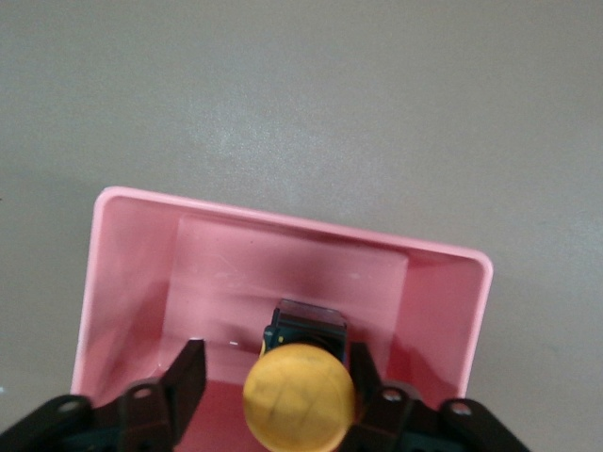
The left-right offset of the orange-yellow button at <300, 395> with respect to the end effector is 0.9 centimetres right.
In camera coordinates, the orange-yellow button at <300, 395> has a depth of 12.1 centimetres.
